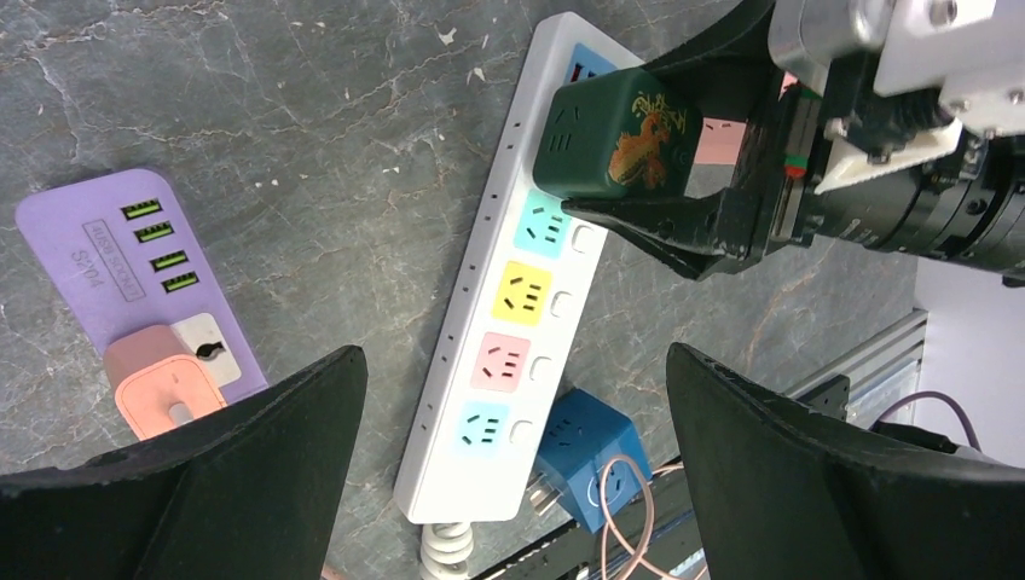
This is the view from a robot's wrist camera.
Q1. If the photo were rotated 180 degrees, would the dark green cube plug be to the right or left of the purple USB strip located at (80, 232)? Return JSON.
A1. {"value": "left"}

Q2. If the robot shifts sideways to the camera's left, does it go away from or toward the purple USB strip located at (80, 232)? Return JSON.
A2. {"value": "toward"}

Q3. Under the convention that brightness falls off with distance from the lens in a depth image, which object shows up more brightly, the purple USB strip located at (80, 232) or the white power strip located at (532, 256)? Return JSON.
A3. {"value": "the purple USB strip"}

